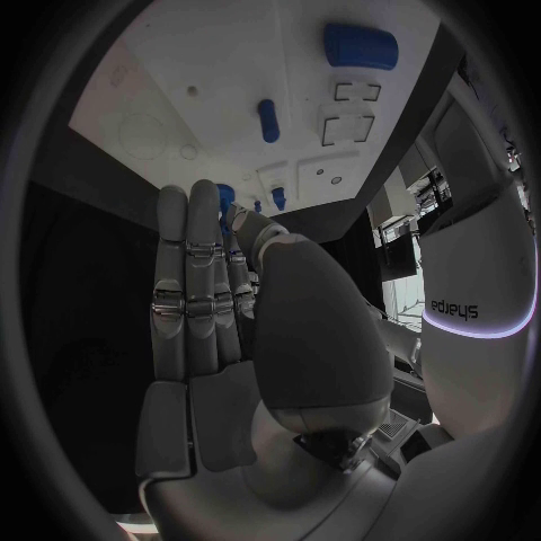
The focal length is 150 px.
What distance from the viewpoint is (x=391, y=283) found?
8.288 feet

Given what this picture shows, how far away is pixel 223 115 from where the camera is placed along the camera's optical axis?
4.71 inches

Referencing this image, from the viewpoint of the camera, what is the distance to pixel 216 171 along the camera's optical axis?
20.8 cm

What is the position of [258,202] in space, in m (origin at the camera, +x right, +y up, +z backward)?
(-0.016, 0.105, -0.284)

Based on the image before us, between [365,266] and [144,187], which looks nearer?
[144,187]

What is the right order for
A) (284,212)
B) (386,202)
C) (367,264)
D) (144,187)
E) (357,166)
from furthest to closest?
1. (367,264)
2. (386,202)
3. (284,212)
4. (357,166)
5. (144,187)

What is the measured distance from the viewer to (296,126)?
0.159 m

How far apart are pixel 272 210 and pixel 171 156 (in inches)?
9.45

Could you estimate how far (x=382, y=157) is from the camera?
0.208 m

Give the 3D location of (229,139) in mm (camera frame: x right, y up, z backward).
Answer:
(-45, 126, -153)

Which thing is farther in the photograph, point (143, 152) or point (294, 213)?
point (294, 213)

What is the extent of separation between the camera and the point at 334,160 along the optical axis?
21.2 cm

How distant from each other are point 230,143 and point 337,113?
132 mm

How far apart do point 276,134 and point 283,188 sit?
0.515 ft

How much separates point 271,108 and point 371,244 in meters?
1.559

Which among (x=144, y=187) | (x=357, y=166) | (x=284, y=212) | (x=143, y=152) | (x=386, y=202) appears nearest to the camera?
(x=143, y=152)

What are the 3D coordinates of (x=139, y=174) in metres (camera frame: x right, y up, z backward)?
(-0.184, 0.110, -0.155)

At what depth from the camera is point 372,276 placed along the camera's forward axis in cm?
126.1

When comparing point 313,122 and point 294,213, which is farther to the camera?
point 294,213

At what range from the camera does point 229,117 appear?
0.124 meters

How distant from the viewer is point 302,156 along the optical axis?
0.208m

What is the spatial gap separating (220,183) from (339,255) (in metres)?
1.325

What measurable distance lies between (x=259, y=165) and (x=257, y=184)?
43 millimetres
